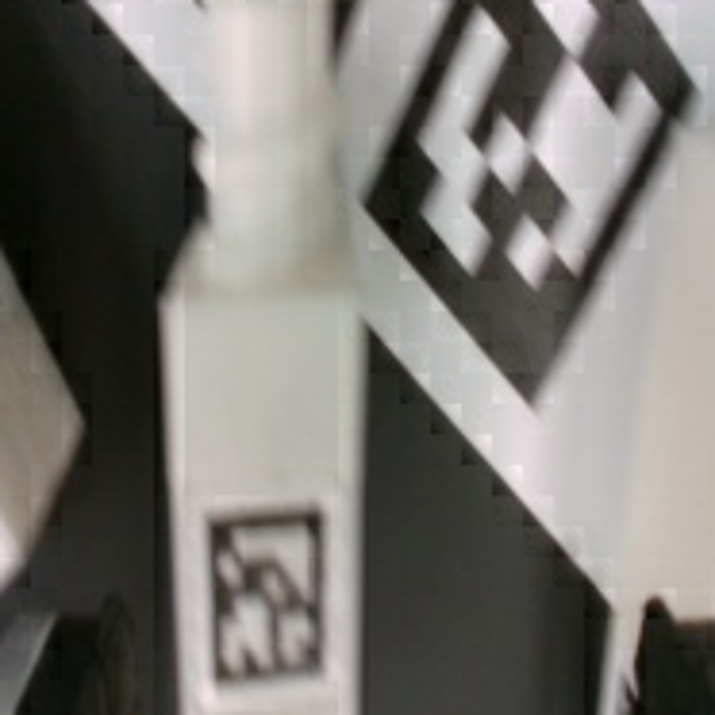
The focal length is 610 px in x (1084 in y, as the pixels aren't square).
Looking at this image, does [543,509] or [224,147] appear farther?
[543,509]

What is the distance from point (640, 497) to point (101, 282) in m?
0.118

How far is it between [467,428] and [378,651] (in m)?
0.037

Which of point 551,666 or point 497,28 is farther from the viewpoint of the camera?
point 551,666

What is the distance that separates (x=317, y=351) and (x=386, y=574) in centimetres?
5.4

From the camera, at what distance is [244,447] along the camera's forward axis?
0.096m

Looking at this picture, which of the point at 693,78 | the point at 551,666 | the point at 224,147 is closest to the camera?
the point at 224,147

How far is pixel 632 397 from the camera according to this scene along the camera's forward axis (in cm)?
13.3

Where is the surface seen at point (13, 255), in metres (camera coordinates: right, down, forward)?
(-0.065, -0.011, 0.114)

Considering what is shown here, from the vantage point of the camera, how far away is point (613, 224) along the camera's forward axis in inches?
4.89

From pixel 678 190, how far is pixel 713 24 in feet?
0.060

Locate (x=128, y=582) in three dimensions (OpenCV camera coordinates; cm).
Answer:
(-5.0, 2.8, 13.2)

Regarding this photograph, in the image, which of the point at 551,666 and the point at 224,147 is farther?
the point at 551,666

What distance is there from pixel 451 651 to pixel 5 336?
0.331 ft

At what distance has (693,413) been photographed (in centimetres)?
13.5

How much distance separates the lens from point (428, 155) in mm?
118

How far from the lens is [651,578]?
143 mm

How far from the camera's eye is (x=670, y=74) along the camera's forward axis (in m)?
0.119

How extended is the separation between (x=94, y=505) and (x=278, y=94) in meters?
0.069

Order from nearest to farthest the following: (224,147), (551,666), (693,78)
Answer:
(224,147)
(693,78)
(551,666)

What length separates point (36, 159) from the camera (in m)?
0.111

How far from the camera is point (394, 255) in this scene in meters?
0.122

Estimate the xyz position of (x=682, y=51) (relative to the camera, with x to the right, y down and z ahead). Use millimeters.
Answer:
(62, -33, 118)
